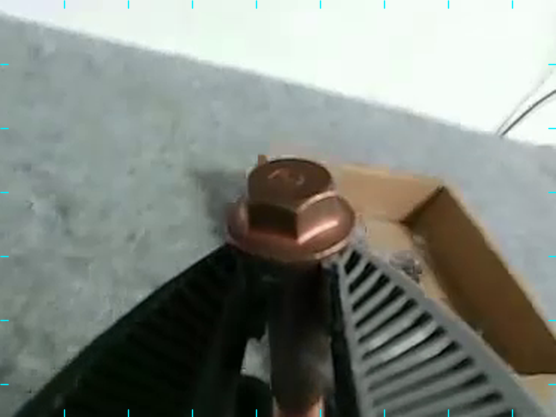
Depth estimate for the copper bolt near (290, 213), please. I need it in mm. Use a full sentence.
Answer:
The distance between the lens and the copper bolt near (290, 213) is 108 millimeters.
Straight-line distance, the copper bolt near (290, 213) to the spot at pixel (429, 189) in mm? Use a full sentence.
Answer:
A straight line from the copper bolt near (290, 213) to the spot at pixel (429, 189) would be 370 millimeters long.
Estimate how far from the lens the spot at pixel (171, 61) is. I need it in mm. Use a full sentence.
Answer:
The camera is separated from the spot at pixel (171, 61) by 502 millimeters.
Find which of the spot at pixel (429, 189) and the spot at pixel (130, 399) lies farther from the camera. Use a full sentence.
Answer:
Looking at the spot at pixel (429, 189) and the spot at pixel (130, 399), the one further back is the spot at pixel (429, 189).
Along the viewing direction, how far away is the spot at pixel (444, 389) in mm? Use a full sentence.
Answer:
The spot at pixel (444, 389) lies at roughly 85 millimeters from the camera.
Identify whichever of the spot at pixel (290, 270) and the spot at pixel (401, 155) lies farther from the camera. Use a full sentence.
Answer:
Looking at the spot at pixel (290, 270) and the spot at pixel (401, 155), the one further back is the spot at pixel (401, 155).
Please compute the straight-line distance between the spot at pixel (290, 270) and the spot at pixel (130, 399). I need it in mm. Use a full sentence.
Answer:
From the spot at pixel (290, 270) to the spot at pixel (130, 399) it is 34 millimeters.
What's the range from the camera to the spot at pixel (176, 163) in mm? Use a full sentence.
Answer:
The photo places the spot at pixel (176, 163) at a depth of 405 millimeters.
